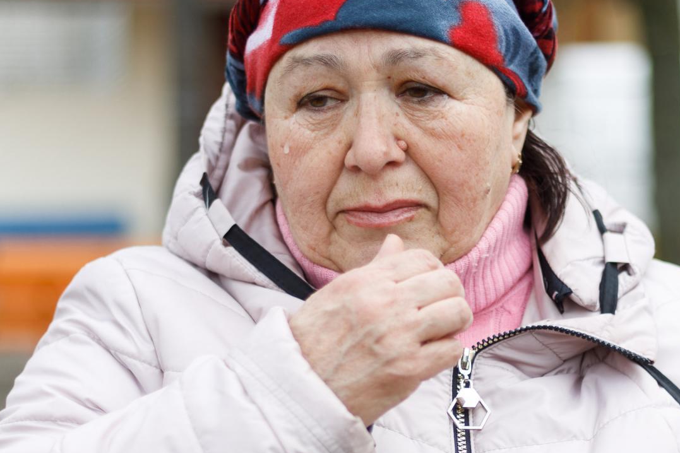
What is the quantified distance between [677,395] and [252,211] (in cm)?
69

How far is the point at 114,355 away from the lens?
1620 mm

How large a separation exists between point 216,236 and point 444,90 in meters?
0.40

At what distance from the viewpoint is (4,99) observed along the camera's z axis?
1358cm

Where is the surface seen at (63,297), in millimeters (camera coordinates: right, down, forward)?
(-419, 108, 1741)

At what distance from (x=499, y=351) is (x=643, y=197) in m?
11.4

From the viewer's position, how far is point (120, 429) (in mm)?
1381

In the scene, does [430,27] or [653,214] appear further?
[653,214]

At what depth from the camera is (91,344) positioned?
5.35ft

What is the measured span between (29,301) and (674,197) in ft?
17.4

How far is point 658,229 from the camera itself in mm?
9529

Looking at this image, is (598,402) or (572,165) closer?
(598,402)

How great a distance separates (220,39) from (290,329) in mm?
13597

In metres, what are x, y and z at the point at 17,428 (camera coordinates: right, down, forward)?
(-0.43, 0.27, 1.54)

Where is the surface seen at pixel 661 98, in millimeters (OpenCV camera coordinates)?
(2526, -1005, 9174)

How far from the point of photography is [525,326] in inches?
64.9

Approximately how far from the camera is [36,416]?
1.54 m

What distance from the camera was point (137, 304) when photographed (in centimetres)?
166

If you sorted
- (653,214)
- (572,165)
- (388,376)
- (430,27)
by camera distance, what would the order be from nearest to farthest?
1. (388,376)
2. (430,27)
3. (572,165)
4. (653,214)

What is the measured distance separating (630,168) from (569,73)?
1.26 m

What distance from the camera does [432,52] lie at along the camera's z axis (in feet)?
5.38

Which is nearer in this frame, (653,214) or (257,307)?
(257,307)

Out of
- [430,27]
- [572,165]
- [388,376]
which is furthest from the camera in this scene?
[572,165]
